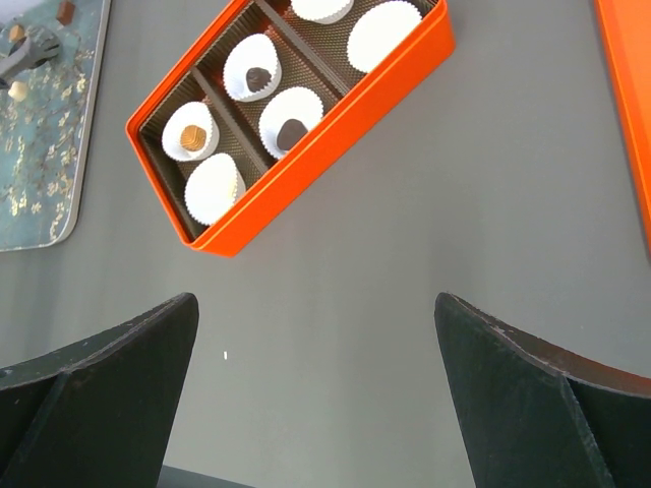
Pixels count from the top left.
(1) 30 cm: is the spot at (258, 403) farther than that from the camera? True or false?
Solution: true
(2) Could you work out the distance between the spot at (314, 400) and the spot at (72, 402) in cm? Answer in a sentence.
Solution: The Euclidean distance from the spot at (314, 400) to the spot at (72, 402) measures 31.2 cm.
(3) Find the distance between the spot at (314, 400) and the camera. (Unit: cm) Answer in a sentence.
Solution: The depth of the spot at (314, 400) is 36.4 cm.
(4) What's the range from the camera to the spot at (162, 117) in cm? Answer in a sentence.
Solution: The z-distance from the camera to the spot at (162, 117) is 47.0 cm.
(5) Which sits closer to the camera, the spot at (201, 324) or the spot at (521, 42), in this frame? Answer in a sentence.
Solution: Weighing the spot at (201, 324) against the spot at (521, 42) for camera distance, the nearer is the spot at (521, 42).
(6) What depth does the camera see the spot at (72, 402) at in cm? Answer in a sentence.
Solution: From the viewpoint of this photo, the spot at (72, 402) is 7.5 cm away.
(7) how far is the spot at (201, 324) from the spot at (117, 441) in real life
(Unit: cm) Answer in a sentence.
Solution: The spot at (117, 441) and the spot at (201, 324) are 35.7 cm apart.
